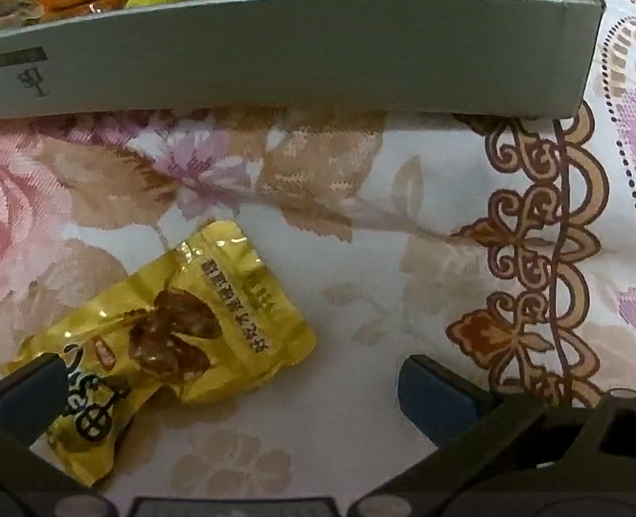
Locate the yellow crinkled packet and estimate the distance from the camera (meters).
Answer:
(168,343), 0.163 meters

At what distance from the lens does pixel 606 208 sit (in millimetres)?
140

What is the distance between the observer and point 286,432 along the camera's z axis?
0.152 meters

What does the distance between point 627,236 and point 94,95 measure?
0.172m

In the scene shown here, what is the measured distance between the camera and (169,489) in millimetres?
143

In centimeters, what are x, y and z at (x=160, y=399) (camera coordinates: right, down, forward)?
(-5.0, 4.6, 15.8)

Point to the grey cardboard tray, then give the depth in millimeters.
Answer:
[228, 71], 131 millimeters

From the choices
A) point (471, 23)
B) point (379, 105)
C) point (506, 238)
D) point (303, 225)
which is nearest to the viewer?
point (471, 23)

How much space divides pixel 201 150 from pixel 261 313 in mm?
58

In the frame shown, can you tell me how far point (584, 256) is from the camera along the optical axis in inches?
6.16

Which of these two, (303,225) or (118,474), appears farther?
(303,225)

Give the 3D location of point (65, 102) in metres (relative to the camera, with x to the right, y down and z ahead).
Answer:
(-0.079, -0.050, 0.145)

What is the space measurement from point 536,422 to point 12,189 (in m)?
0.216

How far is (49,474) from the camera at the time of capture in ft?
0.194

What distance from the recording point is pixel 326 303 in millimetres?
174

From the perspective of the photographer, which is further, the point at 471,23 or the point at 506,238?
the point at 506,238

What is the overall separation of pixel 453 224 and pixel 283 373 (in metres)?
0.072

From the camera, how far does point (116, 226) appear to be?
196mm

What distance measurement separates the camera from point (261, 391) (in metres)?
0.160
